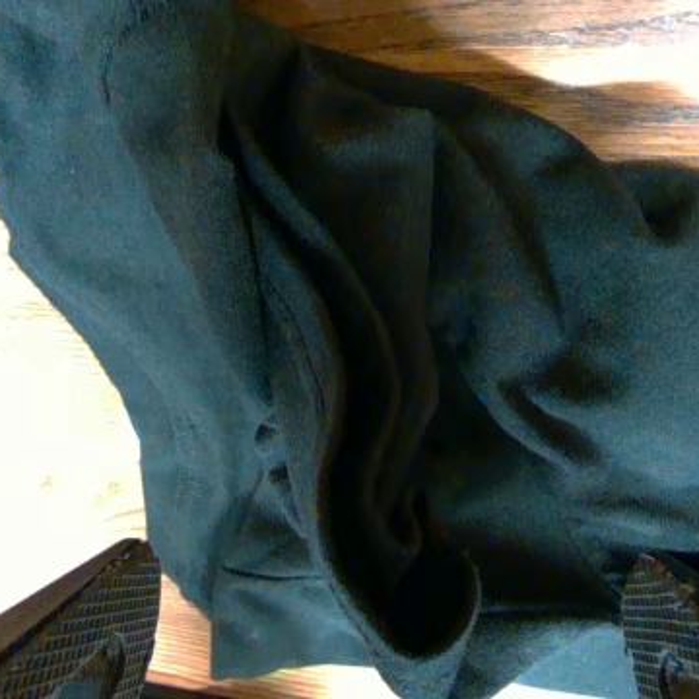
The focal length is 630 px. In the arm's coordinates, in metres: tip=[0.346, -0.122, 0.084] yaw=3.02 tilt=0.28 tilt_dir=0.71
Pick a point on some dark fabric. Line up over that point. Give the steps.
Dark fabric: pixel (496, 360)
Spot straight below the gripper: (449, 319)
Gap right in the picture ≈ 0.012 m
Gap up in the picture ≈ -0.008 m
Picture right, in the arm's axes = (cos(yaw), sin(yaw)) = (cos(3.02), sin(3.02)) = (-0.993, 0.121)
Picture up, in the arm's axes = (-sin(yaw), cos(yaw)) = (-0.121, -0.993)
Move = gap right × picture right + gap up × picture up = 0.012 × (-0.993, 0.121) + (-0.008) × (-0.121, -0.993) = (-0.011, 0.009) m
New position = tip + move = (0.346, -0.122) + (-0.011, 0.009) = (0.335, -0.113) m
Length of the move = √((-0.011)² + 0.009²) = 0.014 m
Lined up to begin with (within 0.02 m)? 0.014 < 0.02, so yes
